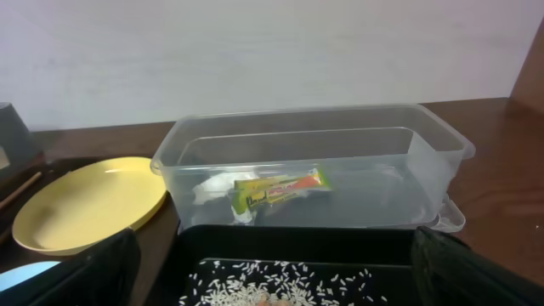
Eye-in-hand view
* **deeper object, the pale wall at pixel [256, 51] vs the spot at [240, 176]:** The pale wall at pixel [256, 51]
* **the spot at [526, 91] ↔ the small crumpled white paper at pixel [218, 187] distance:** 673 mm
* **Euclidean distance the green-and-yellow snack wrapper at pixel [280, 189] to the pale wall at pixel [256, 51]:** 348 mm
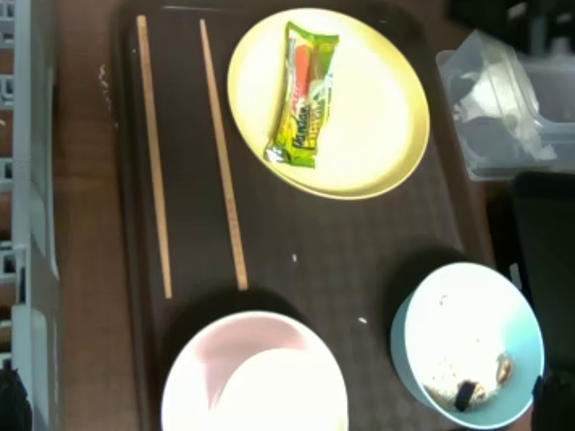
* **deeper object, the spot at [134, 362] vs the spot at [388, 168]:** The spot at [388, 168]
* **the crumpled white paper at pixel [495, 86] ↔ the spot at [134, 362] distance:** 362 mm
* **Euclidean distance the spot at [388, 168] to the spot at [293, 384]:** 204 mm
